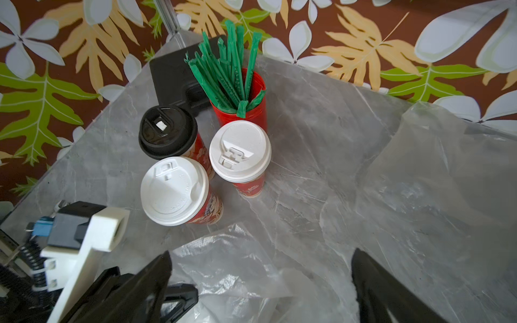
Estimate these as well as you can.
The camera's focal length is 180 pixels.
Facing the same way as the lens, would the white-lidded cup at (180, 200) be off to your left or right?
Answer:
left
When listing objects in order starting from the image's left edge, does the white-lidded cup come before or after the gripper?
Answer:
before
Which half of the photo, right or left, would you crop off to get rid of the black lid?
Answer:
left
